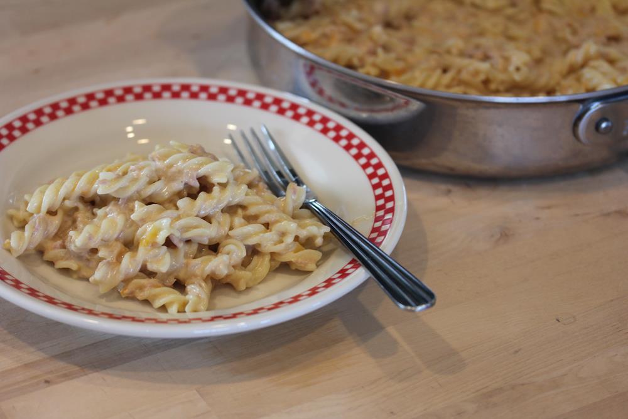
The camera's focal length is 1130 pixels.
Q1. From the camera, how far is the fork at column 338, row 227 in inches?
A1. 28.7

